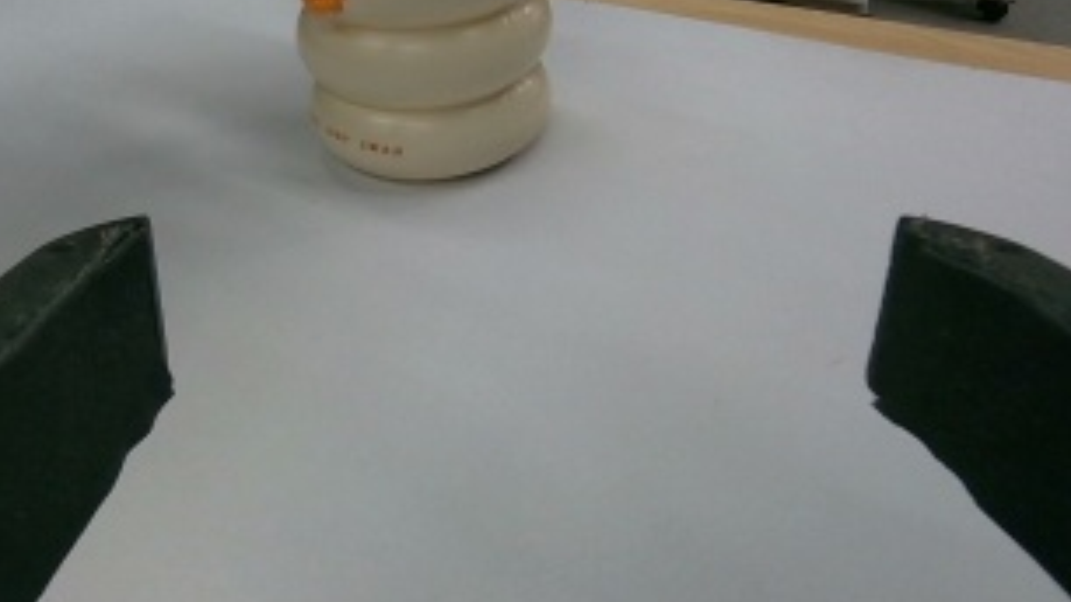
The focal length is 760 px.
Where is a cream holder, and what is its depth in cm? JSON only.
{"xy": [425, 15], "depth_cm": 26.4}
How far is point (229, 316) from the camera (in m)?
0.252
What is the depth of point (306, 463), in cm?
20.3
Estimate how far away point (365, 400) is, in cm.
21.9
